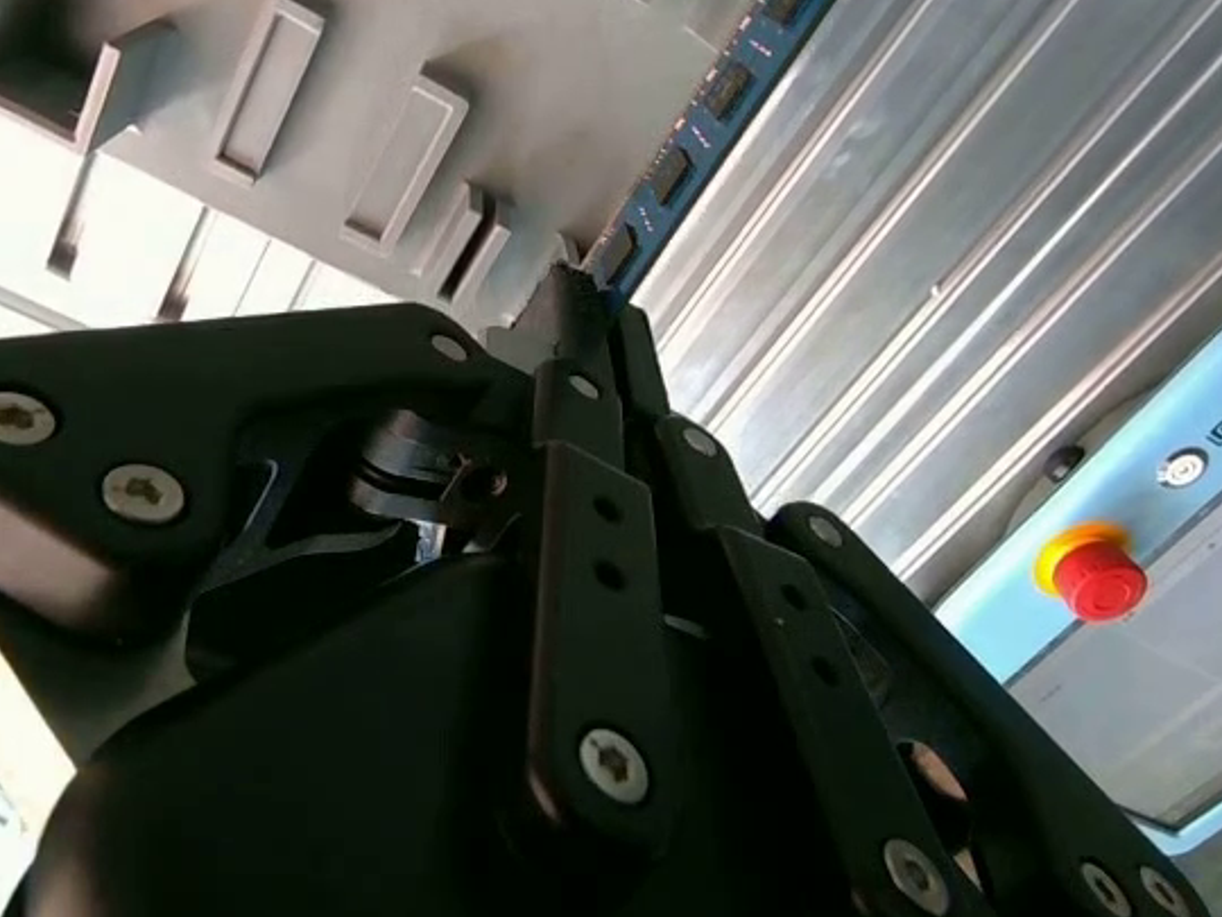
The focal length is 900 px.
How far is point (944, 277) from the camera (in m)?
0.32
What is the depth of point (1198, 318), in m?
0.33
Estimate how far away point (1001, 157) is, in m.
0.30
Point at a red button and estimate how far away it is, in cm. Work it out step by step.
Pixel: (1100, 583)
Endpoints: (1070, 553), (1127, 611)
Apparent size = √((1127 − 1070)² + (611 − 553)²) = 81 px
Real size ≈ 3.0 cm
Depth = focal length × real size / apparent size = 900 × 3.0 / 81 = 33.3 cm
